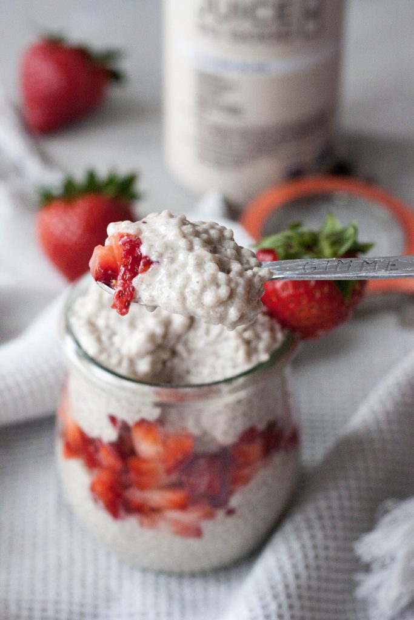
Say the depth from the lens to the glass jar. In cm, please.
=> 36.2
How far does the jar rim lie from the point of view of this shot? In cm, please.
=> 36.8
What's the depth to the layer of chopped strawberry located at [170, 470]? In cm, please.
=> 36.4
